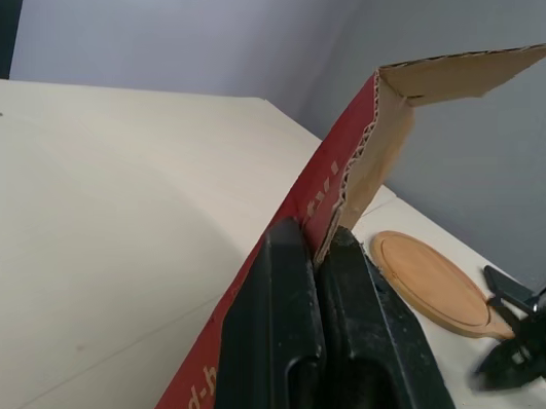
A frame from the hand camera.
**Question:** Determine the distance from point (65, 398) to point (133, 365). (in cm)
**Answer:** 4.6 cm

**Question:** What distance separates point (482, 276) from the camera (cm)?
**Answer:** 68.8 cm

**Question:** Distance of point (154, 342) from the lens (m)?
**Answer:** 0.295 m

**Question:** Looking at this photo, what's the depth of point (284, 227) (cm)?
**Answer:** 8.2 cm

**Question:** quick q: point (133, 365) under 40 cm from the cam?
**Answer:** yes

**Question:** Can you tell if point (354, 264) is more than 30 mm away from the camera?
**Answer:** yes

